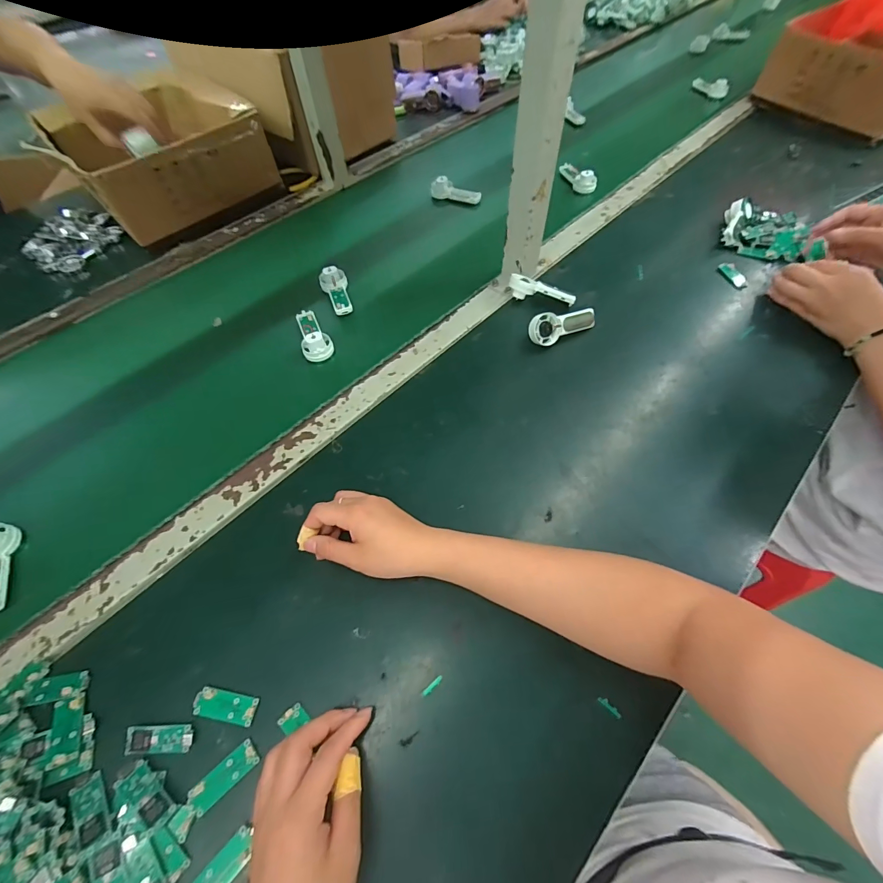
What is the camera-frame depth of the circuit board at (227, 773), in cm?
29.6
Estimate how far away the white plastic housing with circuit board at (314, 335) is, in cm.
54.3
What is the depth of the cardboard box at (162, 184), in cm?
69.7
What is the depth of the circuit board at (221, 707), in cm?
32.1
